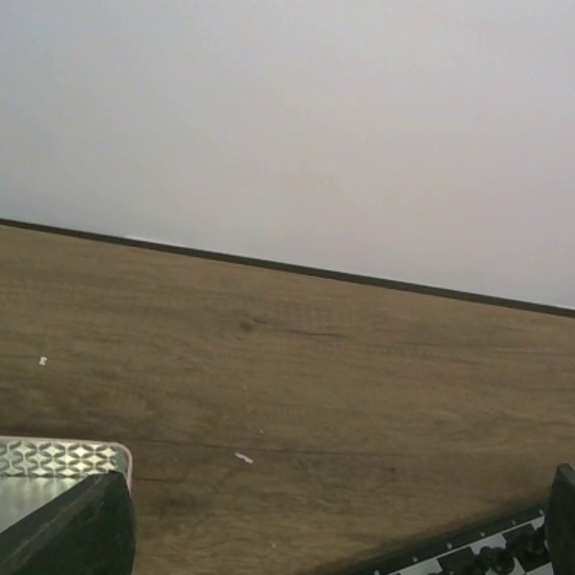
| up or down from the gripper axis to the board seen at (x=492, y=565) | down |
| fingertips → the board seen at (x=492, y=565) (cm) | 37 |
